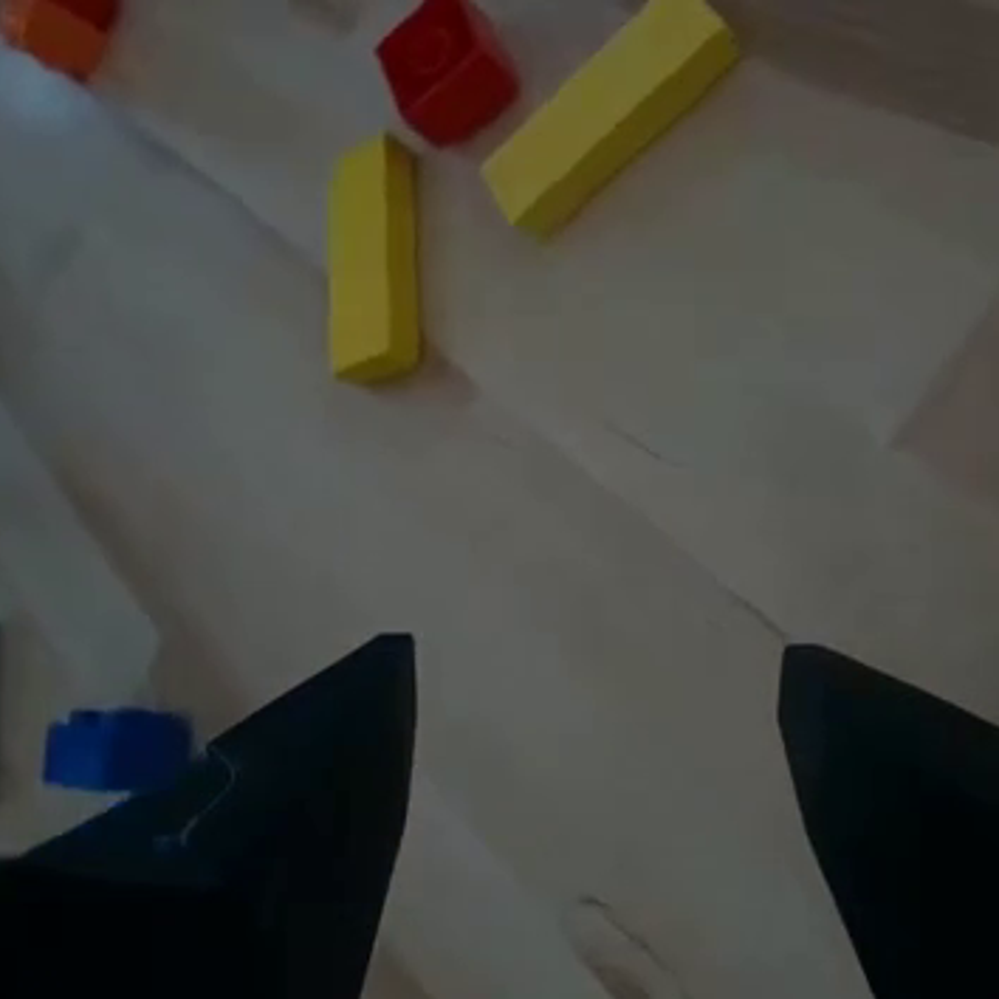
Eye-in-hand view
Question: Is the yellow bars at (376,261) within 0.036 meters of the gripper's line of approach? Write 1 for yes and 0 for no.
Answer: 0

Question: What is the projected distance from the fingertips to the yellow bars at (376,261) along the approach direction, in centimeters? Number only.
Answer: 18.5

